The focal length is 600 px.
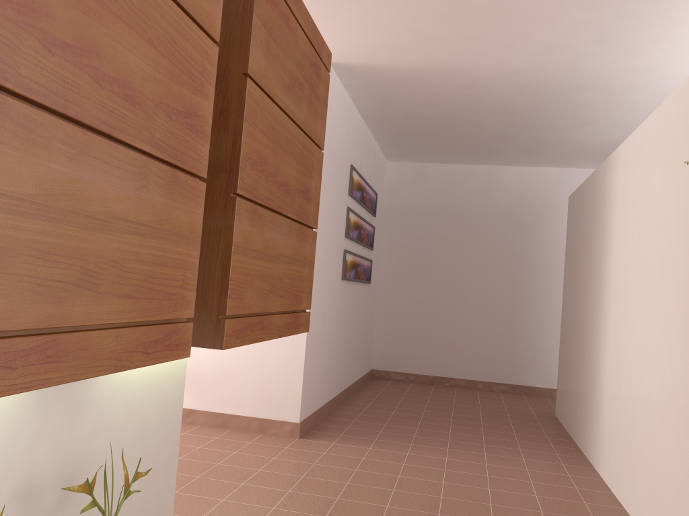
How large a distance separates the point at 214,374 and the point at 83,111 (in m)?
3.23

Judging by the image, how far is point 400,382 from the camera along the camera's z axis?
21.7ft

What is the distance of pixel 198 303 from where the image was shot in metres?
1.66

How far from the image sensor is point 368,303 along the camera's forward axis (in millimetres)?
6247

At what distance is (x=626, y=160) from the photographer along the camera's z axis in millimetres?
3470

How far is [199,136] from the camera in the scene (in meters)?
1.41

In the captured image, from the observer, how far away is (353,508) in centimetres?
271

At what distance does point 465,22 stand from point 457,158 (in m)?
3.26

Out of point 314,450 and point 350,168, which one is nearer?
point 314,450

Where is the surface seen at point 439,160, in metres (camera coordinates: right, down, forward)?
(1.05, -1.09, 6.63)

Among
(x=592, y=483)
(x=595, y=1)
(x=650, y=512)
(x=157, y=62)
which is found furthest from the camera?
(x=592, y=483)

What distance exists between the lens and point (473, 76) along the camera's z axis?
4.06 m

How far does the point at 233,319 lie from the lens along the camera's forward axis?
5.55 ft

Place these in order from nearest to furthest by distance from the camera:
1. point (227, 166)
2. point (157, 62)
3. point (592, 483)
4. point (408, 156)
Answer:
point (157, 62) → point (227, 166) → point (592, 483) → point (408, 156)

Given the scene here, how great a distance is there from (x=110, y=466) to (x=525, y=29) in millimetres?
2953

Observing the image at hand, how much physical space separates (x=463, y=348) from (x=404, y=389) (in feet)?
2.96

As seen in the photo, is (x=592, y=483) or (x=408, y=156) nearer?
(x=592, y=483)

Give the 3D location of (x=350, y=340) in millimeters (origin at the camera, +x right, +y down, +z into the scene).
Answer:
(58, 750, 5428)

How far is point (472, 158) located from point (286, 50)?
4.75 m

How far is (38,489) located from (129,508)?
49 centimetres

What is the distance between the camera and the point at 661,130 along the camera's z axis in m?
2.83

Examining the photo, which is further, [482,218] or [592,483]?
[482,218]

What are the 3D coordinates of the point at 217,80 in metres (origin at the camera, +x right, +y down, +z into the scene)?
(-0.36, -0.50, 1.69)
